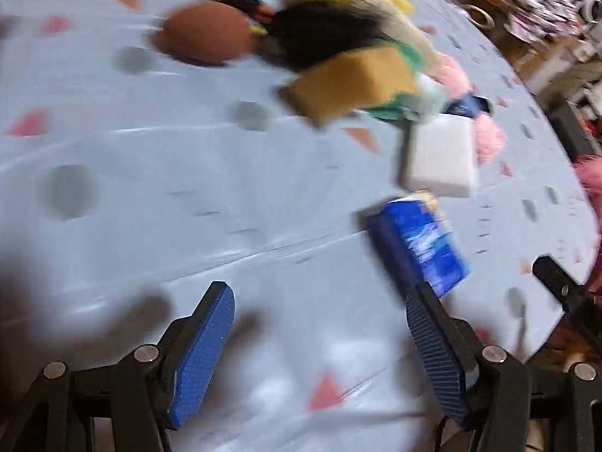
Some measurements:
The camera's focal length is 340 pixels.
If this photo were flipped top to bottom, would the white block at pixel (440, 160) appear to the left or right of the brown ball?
right
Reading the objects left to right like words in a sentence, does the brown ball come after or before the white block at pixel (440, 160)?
before
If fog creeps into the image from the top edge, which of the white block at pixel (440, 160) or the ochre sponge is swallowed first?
the ochre sponge
